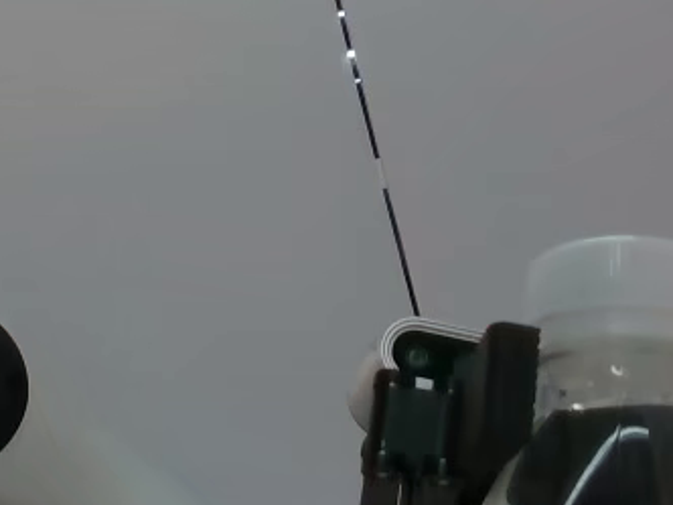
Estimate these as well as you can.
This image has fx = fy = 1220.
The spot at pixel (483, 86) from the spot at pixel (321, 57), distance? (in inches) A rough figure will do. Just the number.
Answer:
4
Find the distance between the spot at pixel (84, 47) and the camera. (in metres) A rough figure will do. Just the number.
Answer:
0.81
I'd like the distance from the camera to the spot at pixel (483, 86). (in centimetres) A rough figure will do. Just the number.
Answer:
81
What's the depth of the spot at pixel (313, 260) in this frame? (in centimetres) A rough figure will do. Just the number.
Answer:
81
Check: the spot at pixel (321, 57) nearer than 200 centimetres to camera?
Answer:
Yep.
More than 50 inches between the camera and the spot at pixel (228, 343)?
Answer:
Nope.
